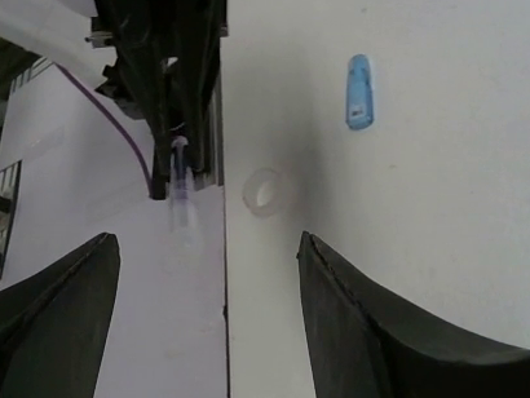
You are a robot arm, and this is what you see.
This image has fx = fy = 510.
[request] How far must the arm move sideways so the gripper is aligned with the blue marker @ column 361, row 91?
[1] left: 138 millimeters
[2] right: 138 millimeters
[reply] [2]
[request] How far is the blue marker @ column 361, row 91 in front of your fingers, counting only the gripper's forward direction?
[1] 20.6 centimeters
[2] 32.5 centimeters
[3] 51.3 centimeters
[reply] [2]
